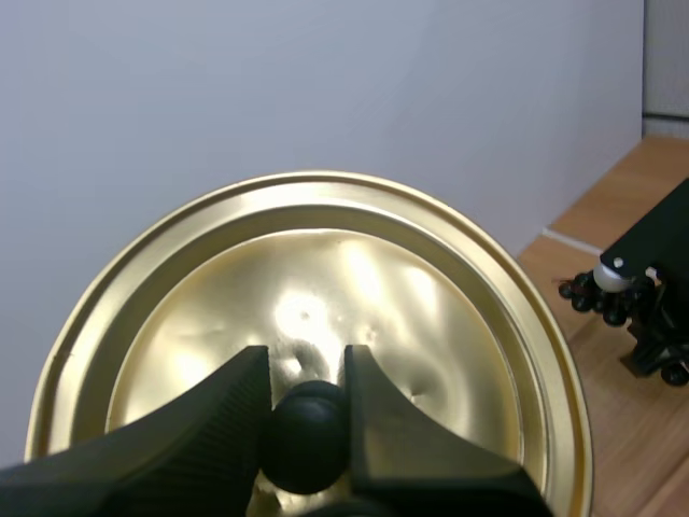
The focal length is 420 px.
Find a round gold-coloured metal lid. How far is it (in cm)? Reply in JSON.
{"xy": [305, 264], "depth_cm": 14.8}
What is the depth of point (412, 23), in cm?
39.8
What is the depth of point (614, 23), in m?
0.551
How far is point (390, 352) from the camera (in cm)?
14.1
